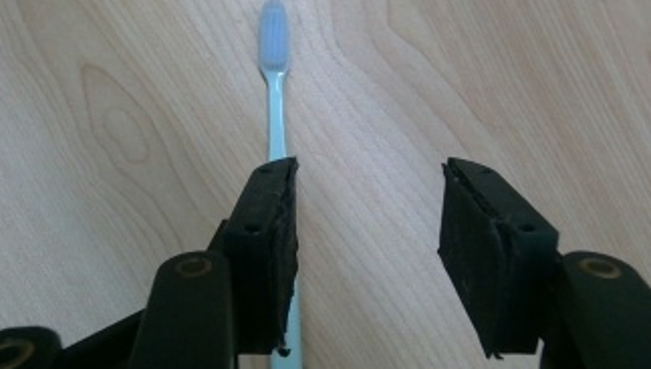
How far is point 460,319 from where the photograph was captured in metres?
0.193

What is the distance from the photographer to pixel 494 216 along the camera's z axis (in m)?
0.076

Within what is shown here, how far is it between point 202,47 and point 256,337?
136 millimetres

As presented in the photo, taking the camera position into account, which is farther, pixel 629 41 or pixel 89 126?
pixel 629 41

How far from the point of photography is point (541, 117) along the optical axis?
0.195 m

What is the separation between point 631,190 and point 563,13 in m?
0.089

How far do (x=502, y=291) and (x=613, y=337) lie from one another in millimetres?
19

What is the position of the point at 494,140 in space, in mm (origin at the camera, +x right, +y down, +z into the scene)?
(76, -20, 193)

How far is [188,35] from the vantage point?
0.178m

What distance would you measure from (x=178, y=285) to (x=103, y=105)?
0.136 metres

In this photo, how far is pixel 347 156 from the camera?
0.611ft

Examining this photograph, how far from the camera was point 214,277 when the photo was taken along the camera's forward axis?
6.8cm

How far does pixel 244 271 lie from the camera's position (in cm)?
7.4

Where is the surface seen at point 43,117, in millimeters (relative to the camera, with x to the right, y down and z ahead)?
(-111, -26, 172)

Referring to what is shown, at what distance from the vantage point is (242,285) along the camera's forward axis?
7.4cm

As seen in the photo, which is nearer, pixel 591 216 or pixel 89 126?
pixel 89 126

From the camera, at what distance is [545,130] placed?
196 mm

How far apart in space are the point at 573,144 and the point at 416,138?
75 millimetres

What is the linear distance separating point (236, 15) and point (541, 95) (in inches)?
5.48

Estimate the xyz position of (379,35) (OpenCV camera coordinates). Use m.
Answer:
(0.024, -0.065, 0.187)
